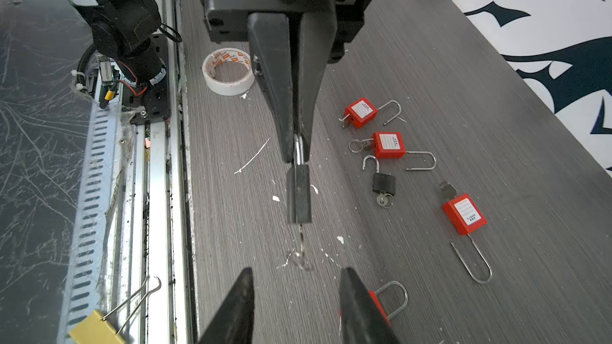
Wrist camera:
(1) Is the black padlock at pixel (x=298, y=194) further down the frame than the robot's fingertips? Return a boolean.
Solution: false
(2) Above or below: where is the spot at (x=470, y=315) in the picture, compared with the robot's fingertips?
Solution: below
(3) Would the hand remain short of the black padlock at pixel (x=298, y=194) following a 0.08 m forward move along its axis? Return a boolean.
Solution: false
